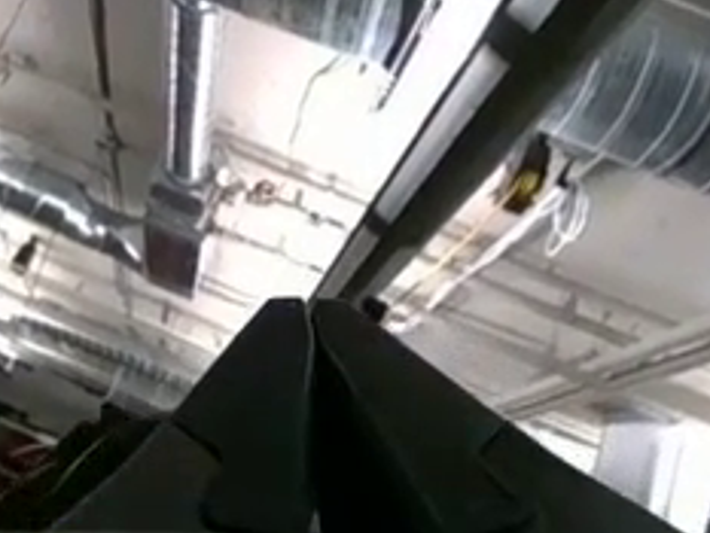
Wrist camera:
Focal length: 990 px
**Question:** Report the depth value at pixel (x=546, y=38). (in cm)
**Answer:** 198.7 centimeters

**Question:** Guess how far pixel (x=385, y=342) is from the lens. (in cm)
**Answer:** 9.3 centimeters

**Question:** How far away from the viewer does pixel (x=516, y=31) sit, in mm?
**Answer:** 2068 millimeters

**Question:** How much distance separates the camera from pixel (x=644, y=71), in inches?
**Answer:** 103.4 inches

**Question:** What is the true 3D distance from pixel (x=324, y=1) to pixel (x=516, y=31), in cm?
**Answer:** 67.8 centimeters

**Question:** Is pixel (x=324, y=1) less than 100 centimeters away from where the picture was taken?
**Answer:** No

